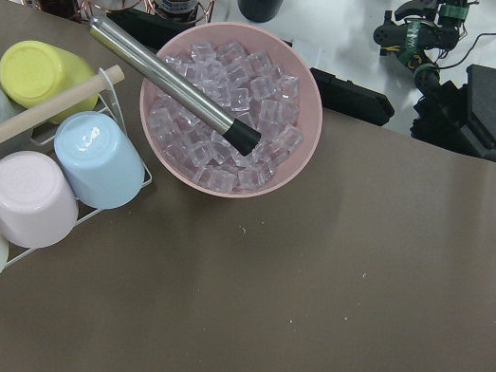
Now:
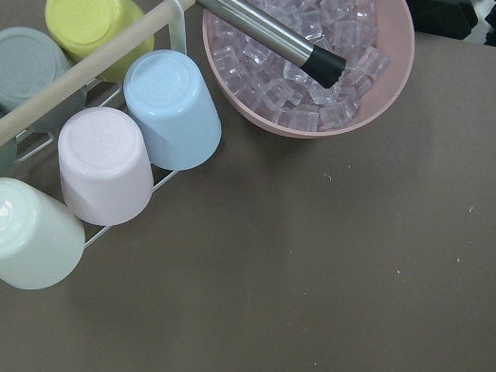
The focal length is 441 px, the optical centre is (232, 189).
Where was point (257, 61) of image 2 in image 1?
[189, 123]
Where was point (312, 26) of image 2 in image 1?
[240, 100]
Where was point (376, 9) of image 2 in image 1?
[298, 93]
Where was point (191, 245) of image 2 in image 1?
[109, 273]
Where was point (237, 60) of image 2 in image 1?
[171, 120]
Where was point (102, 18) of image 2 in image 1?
[46, 79]
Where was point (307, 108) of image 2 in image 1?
[228, 169]
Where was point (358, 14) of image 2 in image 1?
[284, 96]
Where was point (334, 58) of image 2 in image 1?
[251, 132]
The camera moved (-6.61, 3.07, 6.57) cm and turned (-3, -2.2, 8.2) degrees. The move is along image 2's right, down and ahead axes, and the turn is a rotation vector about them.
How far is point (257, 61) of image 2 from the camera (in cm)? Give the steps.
Same point in image 1: (189, 123)
Lens distortion: small
Without the rotation = (189, 123) rotated by (3, 2.2, -8.2) degrees = (195, 105)
Disparity in x = 195 - 257 = -62 px
Pixels from centre = 195 - 232 = -37 px
Depth = (focal length * move right - pixels from centre * move ahead) / disparity = (441 * (-6.61) - (-37) * 6.57) / (-62) = (-2915.01 - (-243.09)) / (-62) = -2671.92 / (-62) = 43.1 cm
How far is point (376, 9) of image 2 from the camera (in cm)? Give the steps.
Same point in image 1: (298, 93)
Lens distortion: small
Without the rotation = (298, 93) rotated by (3, 2.2, -8.2) degrees = (300, 58)
Disparity in x = 300 - 376 = -76 px
Pixels from centre = 300 - 232 = 68 px
Depth = (focal length * move right - pixels from centre * move ahead) / disparity = (441 * (-6.61) - 68 * 6.57) / (-76) = (-2915.01 - 446.76) / (-76) = -3361.77 / (-76) = 44.2 cm
